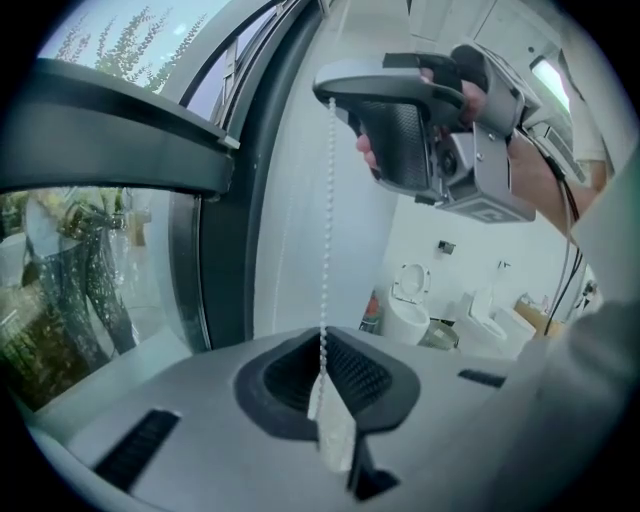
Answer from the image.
Input: Camera-to-spot at (288, 262) range? Roughly is fine. Tell me briefly.
Output: Estimated at 11 inches.
Input: Which of the two, the spot at (271, 257) or the spot at (420, 241), is further from the camera? Tell me briefly.
Output: The spot at (420, 241), by depth.
Input: Now find how far the spot at (244, 194) is from the spot at (288, 262). Roughly is fine. Tell me briefly.
Output: Just about 6 inches.
Input: Camera-to-spot at (244, 194) range? Roughly is fine. Tell me briefly.
Output: Maybe 9 inches.
Input: Which of these is closer to the viewer: the spot at (216, 254) or the spot at (280, 126)? Answer in a sentence.
Output: The closer one is the spot at (280, 126).
Input: I'd like the distance from the camera to the spot at (355, 258). Roughly is fine. Answer in a sentence.
Output: The spot at (355, 258) sits about 10 inches away.
